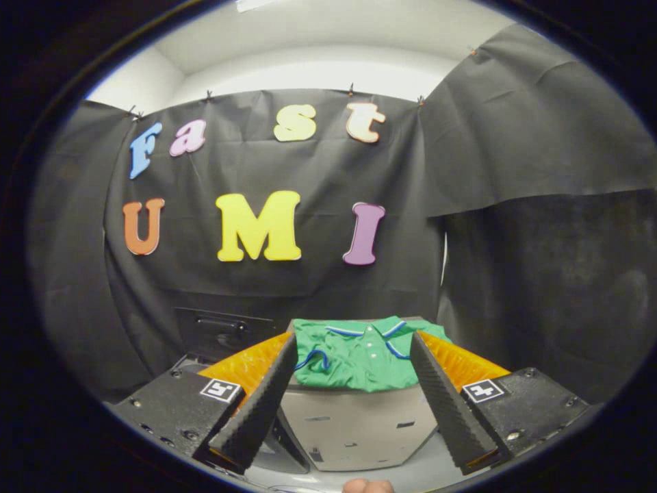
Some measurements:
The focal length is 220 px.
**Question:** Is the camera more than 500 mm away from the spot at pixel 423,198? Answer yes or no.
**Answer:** yes

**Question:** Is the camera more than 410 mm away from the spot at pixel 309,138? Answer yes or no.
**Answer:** yes

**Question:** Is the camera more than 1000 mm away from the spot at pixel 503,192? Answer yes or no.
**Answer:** no

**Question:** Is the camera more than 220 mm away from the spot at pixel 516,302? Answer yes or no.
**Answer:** yes

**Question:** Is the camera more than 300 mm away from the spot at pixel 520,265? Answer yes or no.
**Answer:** yes

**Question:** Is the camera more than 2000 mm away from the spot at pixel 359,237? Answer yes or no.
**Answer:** no

